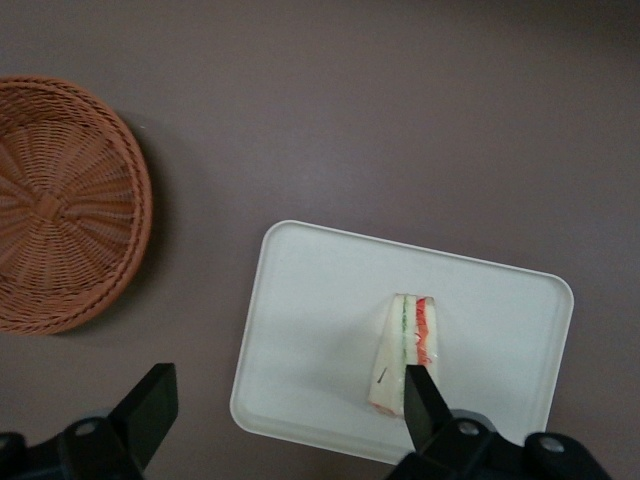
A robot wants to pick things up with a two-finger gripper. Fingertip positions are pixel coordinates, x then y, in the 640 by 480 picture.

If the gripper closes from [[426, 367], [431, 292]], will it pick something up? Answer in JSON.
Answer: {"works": true}

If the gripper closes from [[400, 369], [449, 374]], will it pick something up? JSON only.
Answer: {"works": false, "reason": "slips"}

